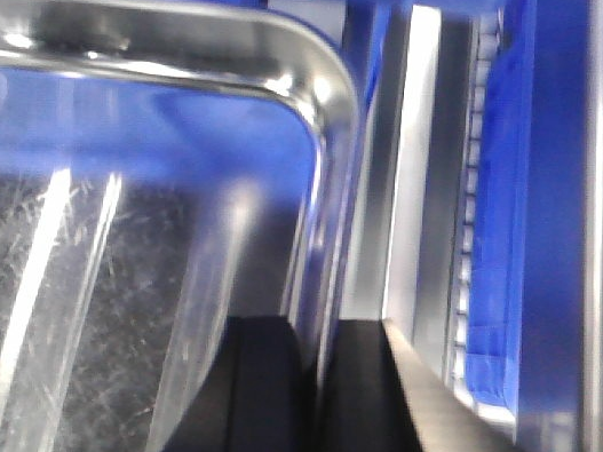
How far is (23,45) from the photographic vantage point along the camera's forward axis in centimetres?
18.1

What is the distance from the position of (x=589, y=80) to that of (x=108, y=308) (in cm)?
15.9

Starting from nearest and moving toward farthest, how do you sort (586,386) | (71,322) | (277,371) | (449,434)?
(449,434), (277,371), (586,386), (71,322)

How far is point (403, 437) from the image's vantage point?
0.280 feet

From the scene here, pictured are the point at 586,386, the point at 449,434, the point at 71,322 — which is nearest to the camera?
the point at 449,434

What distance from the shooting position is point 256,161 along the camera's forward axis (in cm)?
18.5

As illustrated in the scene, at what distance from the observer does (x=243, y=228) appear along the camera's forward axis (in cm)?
18.2

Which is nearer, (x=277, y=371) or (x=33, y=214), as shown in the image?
(x=277, y=371)

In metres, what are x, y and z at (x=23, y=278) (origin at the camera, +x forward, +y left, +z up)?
(0.187, 0.091, -0.017)

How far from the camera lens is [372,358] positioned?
0.346 feet

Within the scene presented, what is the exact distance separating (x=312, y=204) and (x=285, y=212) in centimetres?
1.1

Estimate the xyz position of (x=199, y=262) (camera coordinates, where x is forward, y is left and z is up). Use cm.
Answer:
(18.2, 3.3, -1.2)

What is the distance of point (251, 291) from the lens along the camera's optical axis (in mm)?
177

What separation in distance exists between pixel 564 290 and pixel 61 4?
0.537ft

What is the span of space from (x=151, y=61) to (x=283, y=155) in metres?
0.051

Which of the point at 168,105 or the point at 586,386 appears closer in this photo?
the point at 586,386

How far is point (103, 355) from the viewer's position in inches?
7.07

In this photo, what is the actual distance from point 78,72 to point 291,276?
0.096m

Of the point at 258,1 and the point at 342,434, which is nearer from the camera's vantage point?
the point at 342,434

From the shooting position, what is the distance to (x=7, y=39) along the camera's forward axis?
0.180 m

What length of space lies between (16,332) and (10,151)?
6.1cm

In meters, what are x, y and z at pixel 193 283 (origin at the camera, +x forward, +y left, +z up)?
(0.181, 0.034, -0.018)

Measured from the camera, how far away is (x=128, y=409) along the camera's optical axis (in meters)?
0.176
